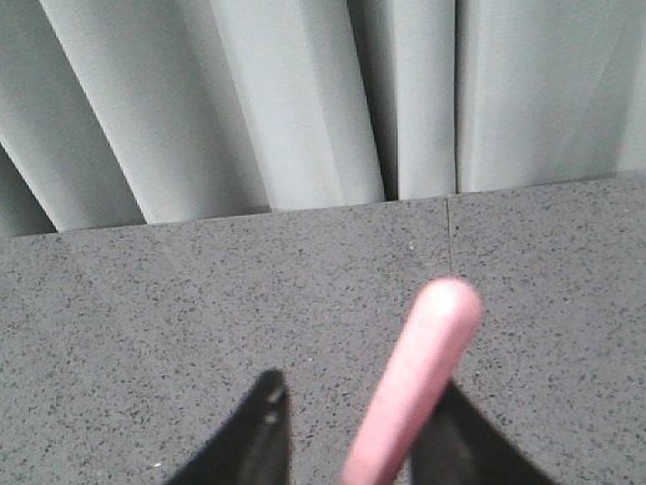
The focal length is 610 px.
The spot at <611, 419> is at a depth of 28 centimeters.
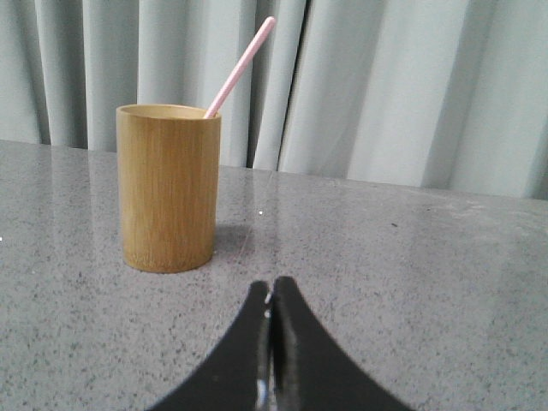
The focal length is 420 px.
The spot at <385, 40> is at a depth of 65 centimeters.
